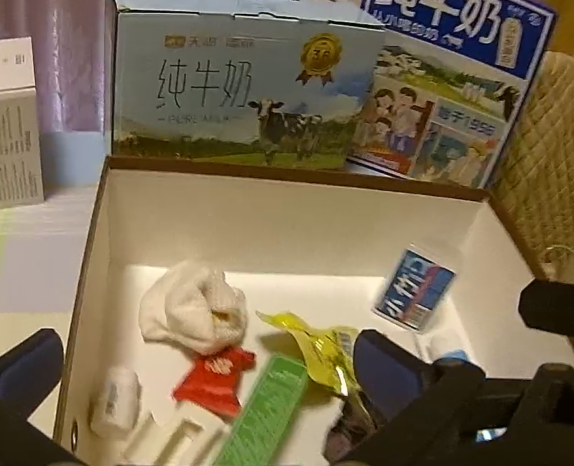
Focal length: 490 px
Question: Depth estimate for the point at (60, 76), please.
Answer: 126.0 centimetres

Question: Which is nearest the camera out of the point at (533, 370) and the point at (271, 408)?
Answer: The point at (271, 408)

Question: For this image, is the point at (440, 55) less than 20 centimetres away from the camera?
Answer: No

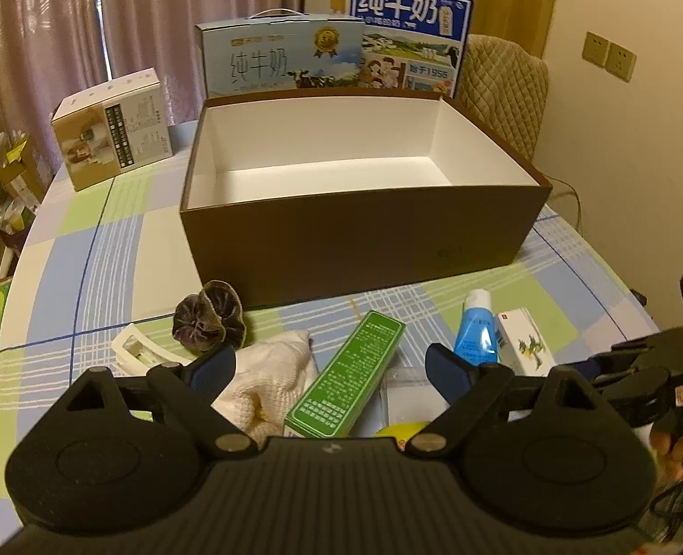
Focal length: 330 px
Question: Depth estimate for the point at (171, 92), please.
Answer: 111.9 centimetres

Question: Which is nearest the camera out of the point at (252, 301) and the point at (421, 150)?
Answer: The point at (252, 301)

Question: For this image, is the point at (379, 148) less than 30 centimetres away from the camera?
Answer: No

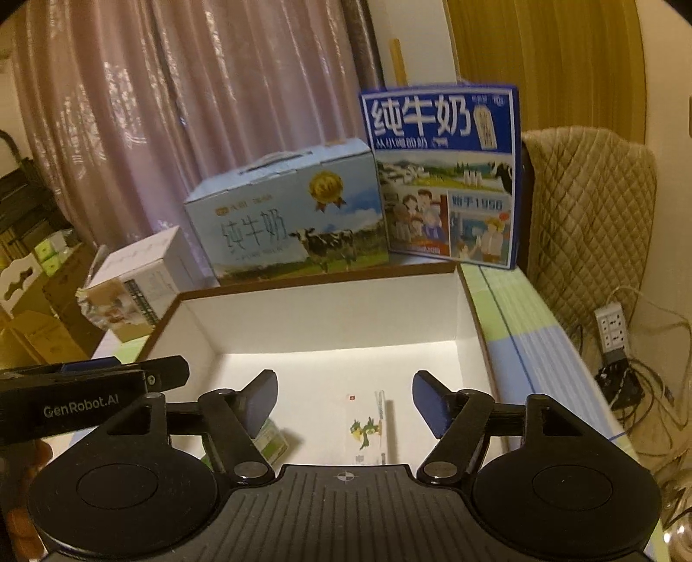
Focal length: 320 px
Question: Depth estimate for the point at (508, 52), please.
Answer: 37.4 centimetres

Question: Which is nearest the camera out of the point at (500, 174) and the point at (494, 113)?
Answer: The point at (494, 113)

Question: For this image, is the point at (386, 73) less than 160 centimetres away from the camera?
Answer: Yes

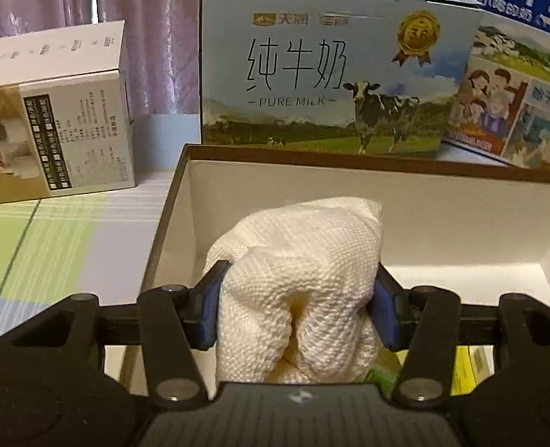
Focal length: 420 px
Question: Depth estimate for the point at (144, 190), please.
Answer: 40.5 centimetres

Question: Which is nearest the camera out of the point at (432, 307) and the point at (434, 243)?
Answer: The point at (432, 307)

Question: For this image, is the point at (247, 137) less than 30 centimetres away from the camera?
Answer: No

